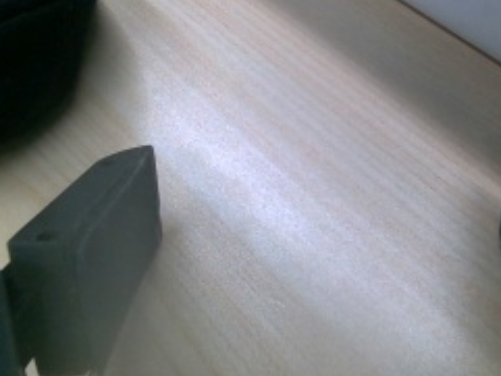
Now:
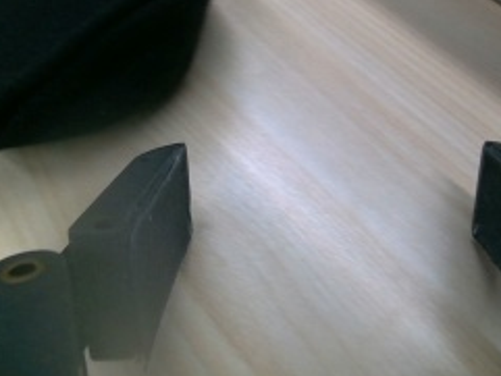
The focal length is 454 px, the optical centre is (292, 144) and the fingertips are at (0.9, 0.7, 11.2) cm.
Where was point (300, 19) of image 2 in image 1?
[200, 30]
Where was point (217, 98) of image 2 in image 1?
[106, 118]
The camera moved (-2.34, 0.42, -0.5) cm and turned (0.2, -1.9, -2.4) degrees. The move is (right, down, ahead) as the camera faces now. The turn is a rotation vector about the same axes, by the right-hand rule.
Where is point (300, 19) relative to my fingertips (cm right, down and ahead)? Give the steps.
In image 1: (200, 30)
Lens distortion: small
Without the rotation = (200, 30) rotated by (-0.2, 1.9, 2.4) degrees = (220, 29)
Parallax in x = 220 - 300 = -80 px
Pixels from centre = 220 - 292 = -72 px
Depth = (focal length * move right - pixels from centre * move ahead) / parallax = (454 * (-2.34) - (-72) * (-0.5)) / (-80) = (-1062.36 - 36) / (-80) = -1098.36 / (-80) = 13.7 cm
Right of the camera = (x - centre x) * depth / focal length = (300 - 292) * 13.7 / 454 = 0.2 cm
Down from the camera = (y - centre y) * depth / focal length = (19 - 144) * 13.7 / 454 = -3.8 cm
Offset = (right, down, depth) - fingertips = (0.2, -3.8, 13.7) - (0.9, 0.7, 11.2) = (-0.7, -4.5, 2.5) cm
Between the fingers? no
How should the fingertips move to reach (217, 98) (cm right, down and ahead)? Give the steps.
In image 1: (106, 118)
Lens distortion: small
Without the rotation = (106, 118) rotated by (-0.2, 1.9, 2.4) degrees = (125, 113)
Parallax in x = 125 - 217 = -92 px
Pixels from centre = 125 - 292 = -167 px
Depth = (focal length * move right - pixels from centre * move ahead) / parallax = (454 * (-2.34) - (-167) * (-0.5)) / (-92) = (-1062.36 - 83.5) / (-92) = -1145.86 / (-92) = 12.5 cm
Right of the camera = (x - centre x) * depth / focal length = (217 - 292) * 12.5 / 454 = -2.1 cm
Down from the camera = (y - centre y) * depth / focal length = (98 - 144) * 12.5 / 454 = -1.3 cm
Offset = (right, down, depth) - fingertips = (-2.1, -1.3, 12.5) - (0.9, 0.7, 11.2) = (-3.0, -2.0, 1.3) cm
Between the fingers? no
